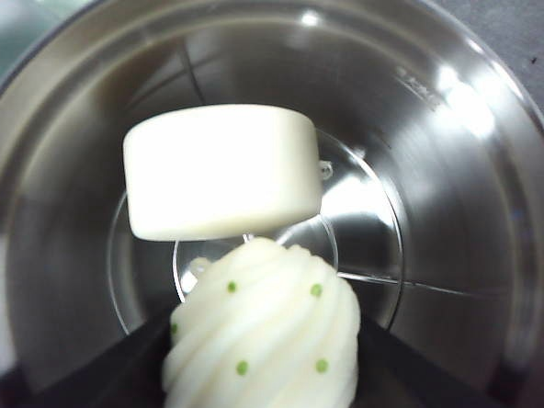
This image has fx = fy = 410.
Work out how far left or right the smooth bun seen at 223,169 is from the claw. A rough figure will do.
left: 1 cm
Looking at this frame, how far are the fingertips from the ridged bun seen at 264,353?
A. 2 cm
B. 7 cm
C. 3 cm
C.
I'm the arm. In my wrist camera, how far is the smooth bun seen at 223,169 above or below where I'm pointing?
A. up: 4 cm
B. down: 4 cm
A.
